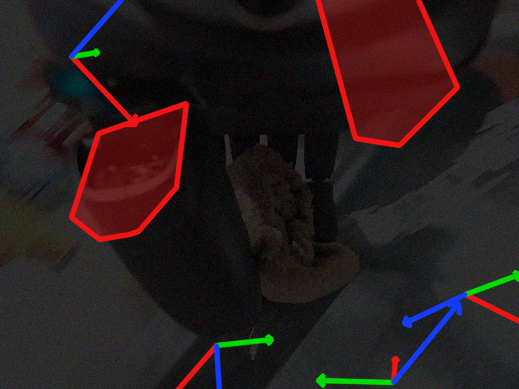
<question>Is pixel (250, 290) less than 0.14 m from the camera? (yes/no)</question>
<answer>Yes</answer>
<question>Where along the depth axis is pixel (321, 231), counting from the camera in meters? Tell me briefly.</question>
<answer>Seen from the camera, pixel (321, 231) lies at a depth of 0.115 m.</answer>
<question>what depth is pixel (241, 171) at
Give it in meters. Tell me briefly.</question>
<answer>From the lens, pixel (241, 171) is about 0.095 m away.</answer>
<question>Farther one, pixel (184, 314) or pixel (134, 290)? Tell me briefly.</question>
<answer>Between pixel (184, 314) and pixel (134, 290), the greater distance from the camera belongs to pixel (134, 290).</answer>
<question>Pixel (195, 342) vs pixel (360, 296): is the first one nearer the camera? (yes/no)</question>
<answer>No</answer>
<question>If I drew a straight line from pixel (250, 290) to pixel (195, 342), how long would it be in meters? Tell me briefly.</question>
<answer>The straight-line distance between pixel (250, 290) and pixel (195, 342) is 0.135 m.</answer>
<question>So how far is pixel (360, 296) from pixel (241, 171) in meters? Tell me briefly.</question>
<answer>Pixel (360, 296) and pixel (241, 171) sit about 0.097 m from each other.</answer>
